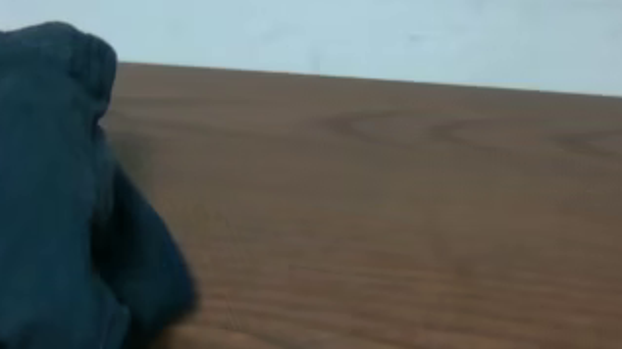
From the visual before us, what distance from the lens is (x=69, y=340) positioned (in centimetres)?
24.4

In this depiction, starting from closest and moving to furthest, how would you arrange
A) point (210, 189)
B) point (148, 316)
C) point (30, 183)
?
1. point (30, 183)
2. point (148, 316)
3. point (210, 189)

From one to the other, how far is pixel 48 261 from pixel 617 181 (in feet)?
1.267

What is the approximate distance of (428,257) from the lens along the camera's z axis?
0.380 metres

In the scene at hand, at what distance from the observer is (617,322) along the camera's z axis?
0.329 meters

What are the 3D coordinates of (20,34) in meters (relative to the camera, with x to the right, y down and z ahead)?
(-0.148, -0.073, 0.361)

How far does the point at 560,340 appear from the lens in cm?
32.0

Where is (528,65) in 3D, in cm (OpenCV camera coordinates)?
(20.6, -10.3, 57.9)

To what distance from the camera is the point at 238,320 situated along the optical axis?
34.0cm

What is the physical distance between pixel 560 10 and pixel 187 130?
0.338 metres

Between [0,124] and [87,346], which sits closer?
[87,346]

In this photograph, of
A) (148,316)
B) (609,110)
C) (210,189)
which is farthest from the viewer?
(609,110)

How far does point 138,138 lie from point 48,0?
7.54 inches

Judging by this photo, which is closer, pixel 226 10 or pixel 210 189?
pixel 210 189

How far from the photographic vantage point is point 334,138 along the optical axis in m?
0.509

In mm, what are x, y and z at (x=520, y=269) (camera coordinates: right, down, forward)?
(127, 57, 369)

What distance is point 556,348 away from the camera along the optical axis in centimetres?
31.5

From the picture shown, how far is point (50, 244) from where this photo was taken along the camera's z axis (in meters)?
0.252

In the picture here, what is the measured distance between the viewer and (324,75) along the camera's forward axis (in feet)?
2.004

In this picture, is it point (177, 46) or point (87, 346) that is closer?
point (87, 346)

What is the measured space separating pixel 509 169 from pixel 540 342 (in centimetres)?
17.7

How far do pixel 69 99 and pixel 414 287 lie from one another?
201 millimetres

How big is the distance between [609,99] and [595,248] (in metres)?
0.251
